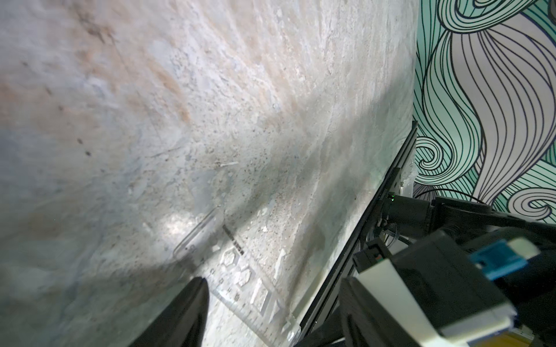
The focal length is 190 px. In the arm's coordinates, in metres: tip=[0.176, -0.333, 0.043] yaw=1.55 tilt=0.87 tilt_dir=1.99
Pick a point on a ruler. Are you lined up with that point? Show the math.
Ruler: at (217, 257)
Where the gripper would land, going straight down: (231, 258)
Error right in the picture ≈ -0.010 m
Error up in the picture ≈ 0.005 m
Picture right, in the arm's axes = (cos(yaw), sin(yaw)) = (cos(1.55), sin(1.55)) = (0.021, 1.000)
Picture up, in the arm's axes = (-sin(yaw), cos(yaw)) = (-1.000, 0.021)
Move = error right × picture right + error up × picture up = -0.010 × (0.021, 1.000) + 0.005 × (-1.000, 0.021) = (-0.005, -0.010) m
New position = tip + move = (0.176, -0.333) + (-0.005, -0.010) = (0.171, -0.343) m
Distance to move = √((-0.005)² + (-0.010)²) = 0.011 m
Lined up (within 0.02 m)? 0.011 < 0.02, so yes
